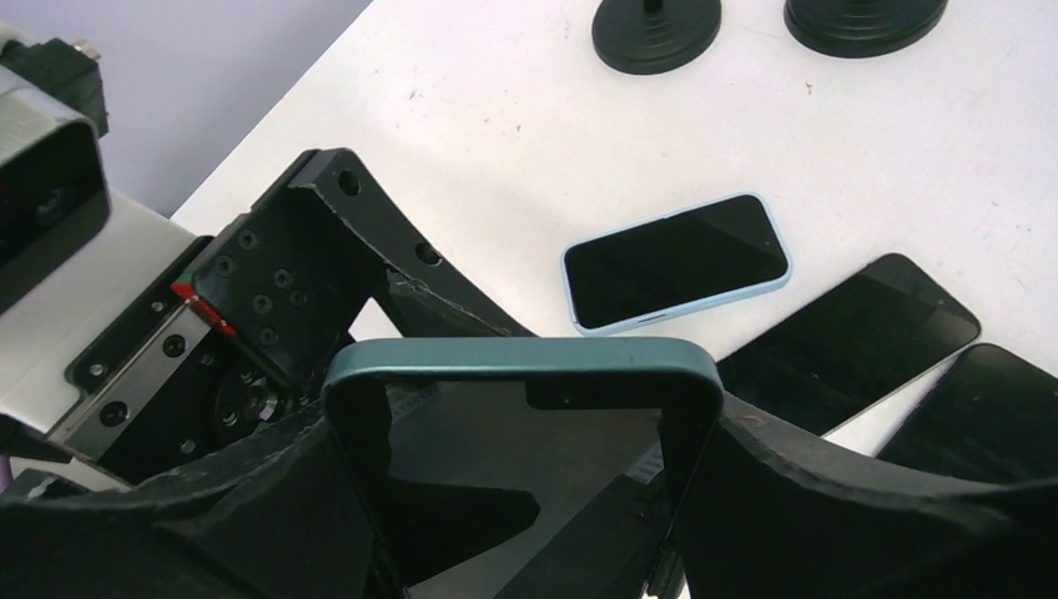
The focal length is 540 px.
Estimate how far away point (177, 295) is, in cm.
14.6
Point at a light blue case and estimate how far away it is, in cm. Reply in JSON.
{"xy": [769, 286], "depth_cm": 36.1}
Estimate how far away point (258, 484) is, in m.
0.073
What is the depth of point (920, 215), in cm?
35.5
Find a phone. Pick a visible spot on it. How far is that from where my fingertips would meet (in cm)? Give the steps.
Where the fingertips would meet: at (525, 368), depth ~ 14.9 cm
Phone: at (699, 258), depth ~ 38.1 cm
Ahead = object depth - fingertip depth = 38.1 - 14.9 = 23.2 cm
Right of the fingertips ~ 12.1 cm
Down from the fingertips ~ -5.0 cm
Distance = sqrt(ahead**2 + right**2 + down**2) = sqrt(23.2**2 + 12.1**2 + (-5.0)**2) = 26.6 cm
